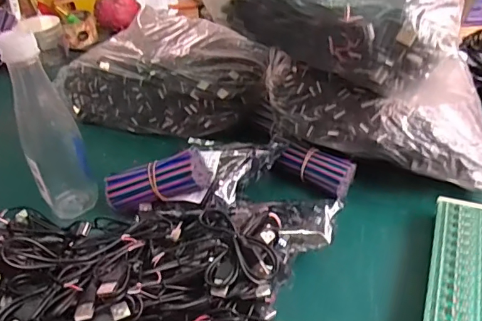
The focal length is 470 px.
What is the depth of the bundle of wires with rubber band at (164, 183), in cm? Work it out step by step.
Opposite edges: (106, 200), (206, 165)
Real span: about 10.8 cm
Span in the image = sqrt((206 - 106)^2 + (200 - 165)^2) = 106 px
Depth = focal length * real span / span in the image = 470 * 10.8 / 106 = 47.9 cm
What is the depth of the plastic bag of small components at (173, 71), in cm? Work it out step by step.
Opposite edges: (60, 68), (256, 108)
Real span: about 28.1 cm
Span in the image = sqrt((256 - 60)^2 + (108 - 68)^2) = 200 px
Depth = focal length * real span / span in the image = 470 * 28.1 / 200 = 66.0 cm
